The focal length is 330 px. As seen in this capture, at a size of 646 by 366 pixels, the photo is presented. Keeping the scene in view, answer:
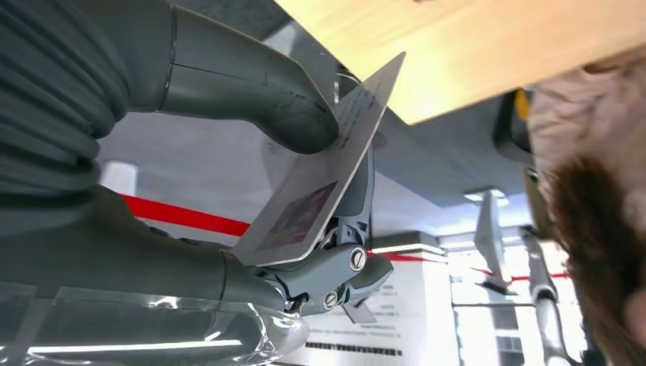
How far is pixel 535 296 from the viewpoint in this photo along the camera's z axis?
1.451 metres

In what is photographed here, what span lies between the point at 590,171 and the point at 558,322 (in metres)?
1.055

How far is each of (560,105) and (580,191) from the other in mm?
183

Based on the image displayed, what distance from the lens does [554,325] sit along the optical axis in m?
1.383

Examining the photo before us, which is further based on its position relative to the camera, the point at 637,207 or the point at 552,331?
the point at 552,331

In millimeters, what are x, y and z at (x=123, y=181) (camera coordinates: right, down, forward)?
(-1567, -41, 2568)

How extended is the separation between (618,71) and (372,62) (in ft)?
1.674

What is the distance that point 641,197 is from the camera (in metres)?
0.566

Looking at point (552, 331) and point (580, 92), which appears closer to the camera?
point (580, 92)

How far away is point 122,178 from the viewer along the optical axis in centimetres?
256.8

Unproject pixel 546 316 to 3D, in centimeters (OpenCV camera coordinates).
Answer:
(97.1, 56.1, 140.4)

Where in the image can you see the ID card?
[320,171]

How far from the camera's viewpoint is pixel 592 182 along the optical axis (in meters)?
0.656

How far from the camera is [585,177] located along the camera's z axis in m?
0.667

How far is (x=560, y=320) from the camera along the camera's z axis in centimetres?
138.9

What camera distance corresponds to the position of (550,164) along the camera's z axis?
28.21 inches

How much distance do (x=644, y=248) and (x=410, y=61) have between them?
516 millimetres
